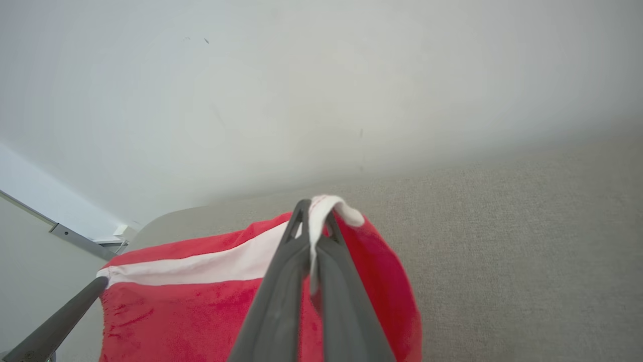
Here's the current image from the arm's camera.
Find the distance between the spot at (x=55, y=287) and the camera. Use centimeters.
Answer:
About 88.0 centimetres.
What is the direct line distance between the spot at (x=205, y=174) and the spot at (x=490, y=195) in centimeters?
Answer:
About 63.3 centimetres.
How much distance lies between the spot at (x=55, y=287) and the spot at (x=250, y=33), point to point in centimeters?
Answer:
About 118.0 centimetres.
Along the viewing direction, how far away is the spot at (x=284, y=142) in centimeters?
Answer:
About 52.4 centimetres.
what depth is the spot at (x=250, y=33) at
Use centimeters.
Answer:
About 37.3 centimetres.
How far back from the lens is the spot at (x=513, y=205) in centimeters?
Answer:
About 25.0 centimetres.
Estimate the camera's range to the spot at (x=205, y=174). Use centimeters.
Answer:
About 65.7 centimetres.
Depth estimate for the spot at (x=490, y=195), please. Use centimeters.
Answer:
About 26.9 centimetres.
